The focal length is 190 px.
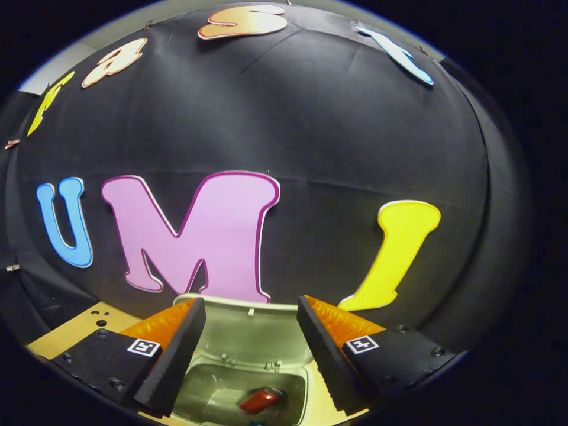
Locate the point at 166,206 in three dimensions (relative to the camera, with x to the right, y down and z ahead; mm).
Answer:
(-185, -13, 262)

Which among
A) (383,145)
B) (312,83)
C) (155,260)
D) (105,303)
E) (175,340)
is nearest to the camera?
(175,340)

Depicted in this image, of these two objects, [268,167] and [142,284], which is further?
[142,284]

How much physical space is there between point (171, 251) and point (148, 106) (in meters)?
0.299

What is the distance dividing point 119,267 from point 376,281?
56.1 centimetres

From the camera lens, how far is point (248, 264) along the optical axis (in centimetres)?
29.9

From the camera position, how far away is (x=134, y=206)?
255 millimetres

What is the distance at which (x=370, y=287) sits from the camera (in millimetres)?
330

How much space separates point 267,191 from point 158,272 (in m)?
0.280

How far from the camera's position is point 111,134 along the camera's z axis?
0.211m

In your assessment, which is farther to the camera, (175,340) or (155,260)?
(155,260)

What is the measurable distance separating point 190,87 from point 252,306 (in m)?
0.347

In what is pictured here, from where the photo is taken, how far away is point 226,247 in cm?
28.7

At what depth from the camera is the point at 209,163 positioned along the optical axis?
9.82 inches

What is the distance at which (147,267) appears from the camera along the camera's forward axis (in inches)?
11.69

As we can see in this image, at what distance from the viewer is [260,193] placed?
0.265 metres

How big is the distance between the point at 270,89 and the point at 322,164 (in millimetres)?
147

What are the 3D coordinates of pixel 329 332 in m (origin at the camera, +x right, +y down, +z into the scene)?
(0.029, 0.074, 0.085)

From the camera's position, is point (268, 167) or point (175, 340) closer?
point (175, 340)

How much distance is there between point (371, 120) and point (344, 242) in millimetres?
222

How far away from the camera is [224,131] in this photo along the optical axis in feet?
0.780

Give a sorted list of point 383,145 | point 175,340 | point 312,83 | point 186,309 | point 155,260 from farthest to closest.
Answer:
point 155,260, point 383,145, point 312,83, point 186,309, point 175,340

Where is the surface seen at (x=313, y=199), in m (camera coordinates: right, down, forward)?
(0.044, -0.022, 0.273)
